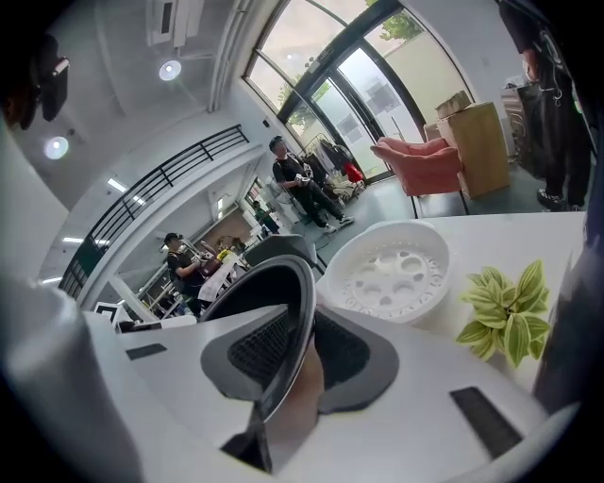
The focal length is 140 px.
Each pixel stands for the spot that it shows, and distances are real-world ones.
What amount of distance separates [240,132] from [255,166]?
1.279 metres

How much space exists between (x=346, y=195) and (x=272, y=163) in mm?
2639

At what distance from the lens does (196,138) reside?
3.083 m

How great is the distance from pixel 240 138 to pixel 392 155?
4.498 meters

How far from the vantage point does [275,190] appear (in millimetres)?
4247

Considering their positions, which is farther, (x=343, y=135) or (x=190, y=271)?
(x=343, y=135)

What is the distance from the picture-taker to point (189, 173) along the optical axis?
303.2 cm

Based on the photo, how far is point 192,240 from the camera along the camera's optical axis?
193.04 inches

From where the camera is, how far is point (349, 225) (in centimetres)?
210.7

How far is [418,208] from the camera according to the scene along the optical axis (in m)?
1.348

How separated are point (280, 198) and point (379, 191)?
9.368 ft

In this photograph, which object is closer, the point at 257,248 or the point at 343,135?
the point at 257,248

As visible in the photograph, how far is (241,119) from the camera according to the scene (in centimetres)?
343.7

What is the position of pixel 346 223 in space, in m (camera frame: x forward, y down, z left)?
(2.225, -0.215, -0.709)

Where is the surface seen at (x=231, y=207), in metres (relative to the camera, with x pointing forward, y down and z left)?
(5.513, -1.218, 2.912)

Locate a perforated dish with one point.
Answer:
[392, 274]

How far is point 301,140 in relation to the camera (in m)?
3.206

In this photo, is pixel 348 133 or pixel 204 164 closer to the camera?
pixel 348 133
